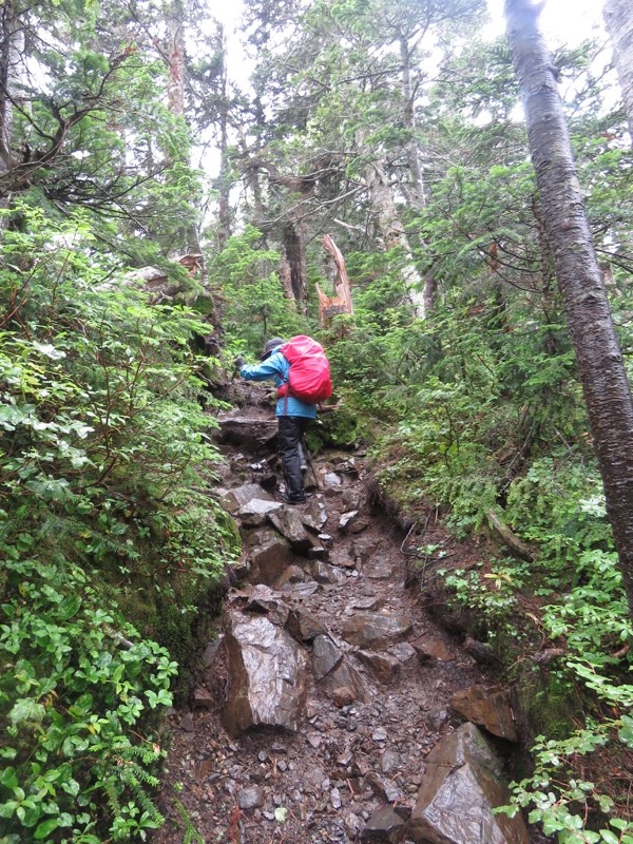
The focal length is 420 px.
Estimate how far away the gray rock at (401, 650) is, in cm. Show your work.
Edges: (393, 645), (411, 658)
Actual size ≈ 23.3 cm
Size in pixels = sqrt((411 - 393)^2 + (658 - 645)^2) = 22 px
Distance from the camera = focal length * actual size / size in pixels = 420 * 23.3 / 22 = 444.8 cm
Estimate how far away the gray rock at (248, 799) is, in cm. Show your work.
Edges: (236, 797), (264, 797)
Actual size ≈ 19.8 cm
Size in pixels = 264 - 236 = 28 px
Distance from the camera = focal length * actual size / size in pixels = 420 * 19.8 / 28 = 297.0 cm
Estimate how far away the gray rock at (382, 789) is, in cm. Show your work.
Edges: (369, 772), (399, 800)
Actual size ≈ 30.6 cm
Size in pixels = sqrt((399 - 369)^2 + (800 - 772)^2) = 41 px
Distance from the camera = focal length * actual size / size in pixels = 420 * 30.6 / 41 = 313.5 cm
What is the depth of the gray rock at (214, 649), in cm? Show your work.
Edges: (221, 634), (203, 667)
Actual size ≈ 35.3 cm
Size in pixels = sqrt((221 - 203)^2 + (667 - 634)^2) = 38 px
Distance from the camera = focal length * actual size / size in pixels = 420 * 35.3 / 38 = 390.2 cm
